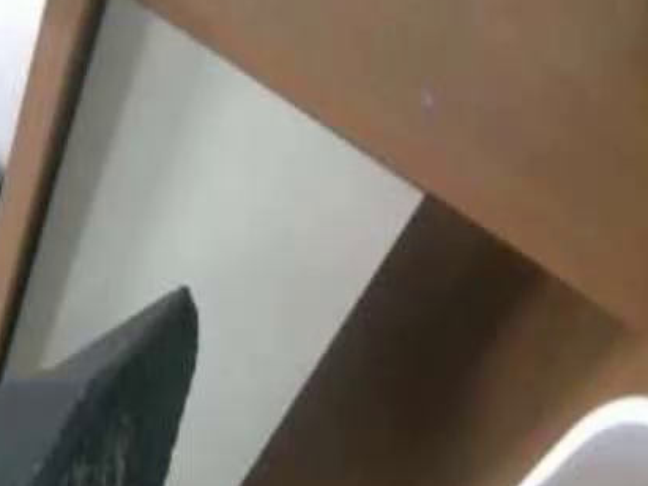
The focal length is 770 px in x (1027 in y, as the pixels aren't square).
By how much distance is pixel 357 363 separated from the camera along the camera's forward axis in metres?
0.82

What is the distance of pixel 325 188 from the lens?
1.199 feet

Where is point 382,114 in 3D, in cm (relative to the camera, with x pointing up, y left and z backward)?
(4.3, -2.7, -34.7)

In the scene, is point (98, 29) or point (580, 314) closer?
point (98, 29)

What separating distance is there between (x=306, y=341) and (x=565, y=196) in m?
0.15

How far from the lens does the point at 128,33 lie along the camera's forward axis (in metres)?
0.33

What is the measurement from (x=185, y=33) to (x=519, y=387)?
414 mm

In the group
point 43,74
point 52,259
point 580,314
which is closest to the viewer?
point 43,74

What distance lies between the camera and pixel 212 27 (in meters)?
0.33

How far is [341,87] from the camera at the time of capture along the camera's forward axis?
1.122 ft

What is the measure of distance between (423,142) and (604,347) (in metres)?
0.28

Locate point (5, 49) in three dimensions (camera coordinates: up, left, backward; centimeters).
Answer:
(13.1, 28.5, -75.6)

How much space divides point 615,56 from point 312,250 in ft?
0.86

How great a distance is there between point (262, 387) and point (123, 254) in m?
0.10

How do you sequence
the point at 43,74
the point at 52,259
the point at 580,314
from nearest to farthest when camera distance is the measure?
the point at 43,74 < the point at 52,259 < the point at 580,314

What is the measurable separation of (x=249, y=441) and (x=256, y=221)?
0.14 meters

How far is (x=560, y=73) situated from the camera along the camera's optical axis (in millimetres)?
457

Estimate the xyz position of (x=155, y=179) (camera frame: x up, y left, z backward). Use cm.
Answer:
(2.2, 7.6, -37.2)

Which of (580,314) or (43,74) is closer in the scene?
(43,74)

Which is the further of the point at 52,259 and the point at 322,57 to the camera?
the point at 52,259

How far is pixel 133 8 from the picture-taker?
32.4 cm

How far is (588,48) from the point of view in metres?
0.49

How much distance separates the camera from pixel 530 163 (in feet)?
1.28
